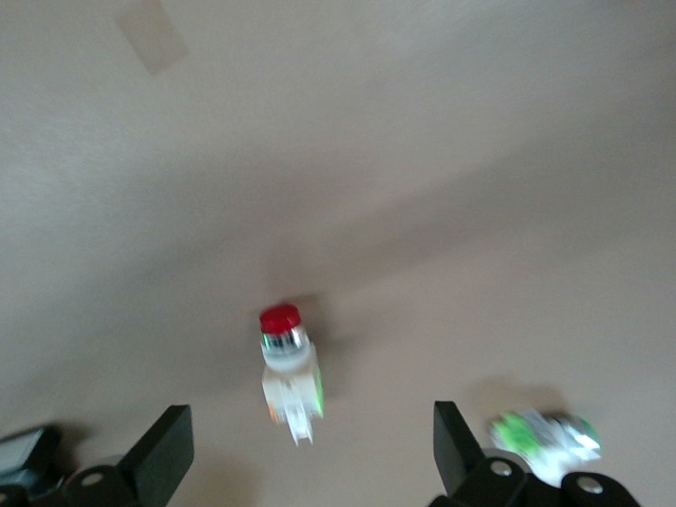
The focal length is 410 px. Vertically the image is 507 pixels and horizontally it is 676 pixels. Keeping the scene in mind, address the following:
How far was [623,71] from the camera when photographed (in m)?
0.212

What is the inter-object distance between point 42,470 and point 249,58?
0.931ft

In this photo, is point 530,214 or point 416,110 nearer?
point 416,110

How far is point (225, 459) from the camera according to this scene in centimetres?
29.7

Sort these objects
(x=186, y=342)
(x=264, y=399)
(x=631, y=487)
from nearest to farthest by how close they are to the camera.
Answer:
(x=186, y=342) < (x=264, y=399) < (x=631, y=487)

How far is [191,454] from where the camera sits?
0.150 meters

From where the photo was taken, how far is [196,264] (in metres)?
0.239

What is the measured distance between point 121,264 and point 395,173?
165mm

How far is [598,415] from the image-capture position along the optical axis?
30.2 centimetres

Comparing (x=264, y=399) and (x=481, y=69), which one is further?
(x=264, y=399)

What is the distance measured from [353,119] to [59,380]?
0.812 feet

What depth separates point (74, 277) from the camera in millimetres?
237

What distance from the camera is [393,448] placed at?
302 millimetres

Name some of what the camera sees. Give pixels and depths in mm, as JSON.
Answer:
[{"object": "red button", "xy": [286, 370], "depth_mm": 235}]

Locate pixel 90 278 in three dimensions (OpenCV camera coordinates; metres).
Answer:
(-0.147, 0.012, 0.238)

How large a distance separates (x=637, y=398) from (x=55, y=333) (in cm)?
40.1

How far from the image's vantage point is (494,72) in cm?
20.9

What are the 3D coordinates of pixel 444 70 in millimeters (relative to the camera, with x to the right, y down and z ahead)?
(52, -96, 207)
